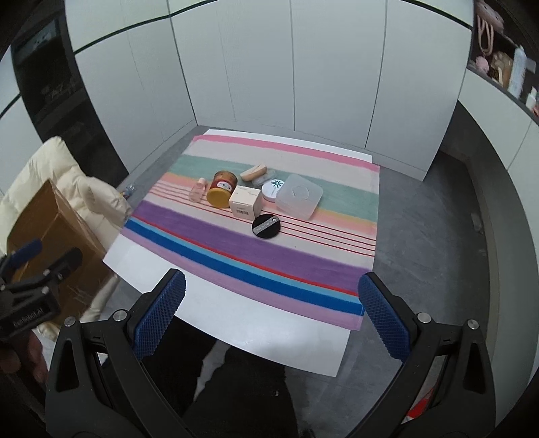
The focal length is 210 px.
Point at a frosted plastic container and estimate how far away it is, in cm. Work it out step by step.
Location: (298, 196)
Edges: (281, 187), (316, 206)
Apparent size = sqrt((316 - 281)**2 + (206 - 187)**2) = 40 px
Actual size ~ 7.9 cm
Depth = focal length * actual size / apparent size = 210 * 7.9 / 40 = 41.5 cm
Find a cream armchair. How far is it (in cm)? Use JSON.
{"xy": [98, 202], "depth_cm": 46.3}
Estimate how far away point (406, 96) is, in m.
0.759
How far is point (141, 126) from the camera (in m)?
1.146
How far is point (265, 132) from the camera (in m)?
1.408
